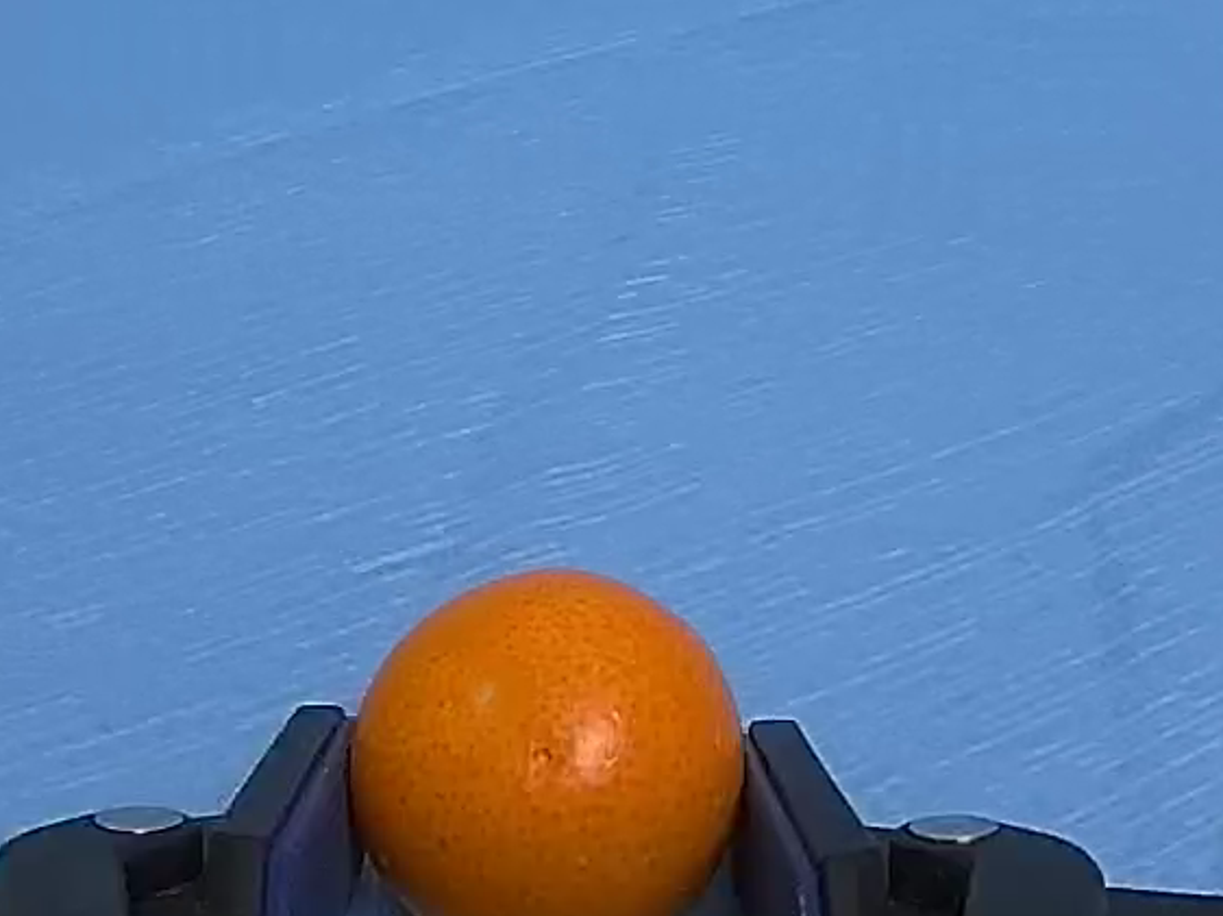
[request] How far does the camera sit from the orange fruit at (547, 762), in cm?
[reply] 12.3 cm.
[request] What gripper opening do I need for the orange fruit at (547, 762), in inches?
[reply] 1.3 in.
